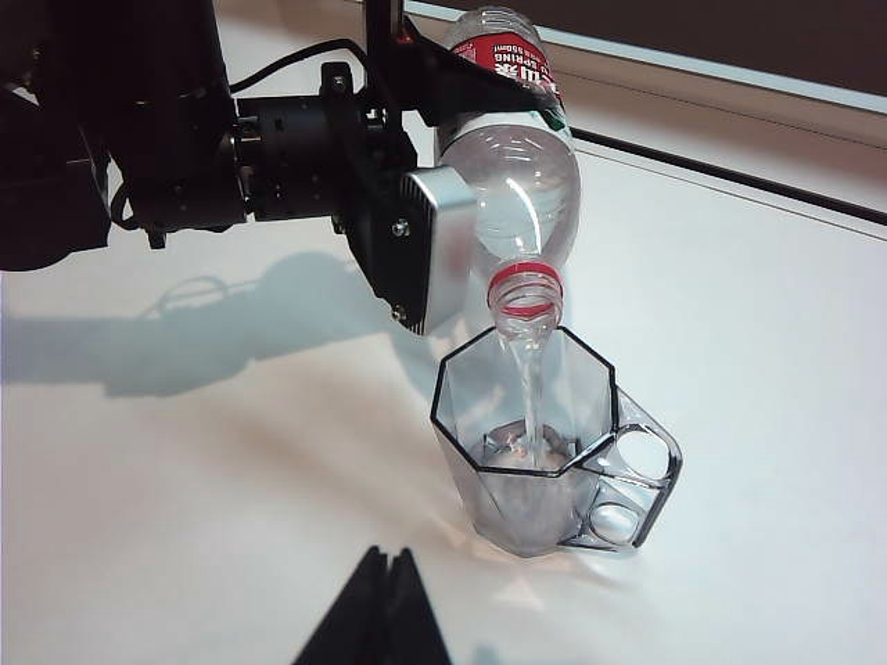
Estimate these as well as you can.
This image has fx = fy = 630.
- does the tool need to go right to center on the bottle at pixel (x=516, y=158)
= yes
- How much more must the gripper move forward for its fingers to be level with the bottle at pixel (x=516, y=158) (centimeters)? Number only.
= 21.3
